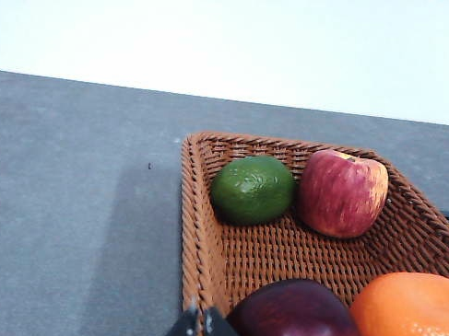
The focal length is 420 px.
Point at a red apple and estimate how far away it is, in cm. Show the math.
Position in the image: (343, 188)
Edge pixels: (300, 185), (382, 205)
Apparent span = sqrt((382 - 300)^2 + (205 - 185)^2) = 84 px
Actual span ≈ 6.7 cm
Depth = focal length * actual span / apparent span = 420 * 6.7 / 84 = 33.5 cm
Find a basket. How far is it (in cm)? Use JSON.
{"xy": [228, 260], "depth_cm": 32.3}
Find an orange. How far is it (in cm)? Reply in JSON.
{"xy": [420, 322], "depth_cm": 21.0}
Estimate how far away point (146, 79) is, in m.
0.693
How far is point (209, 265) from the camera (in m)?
0.235
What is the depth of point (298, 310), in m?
0.200
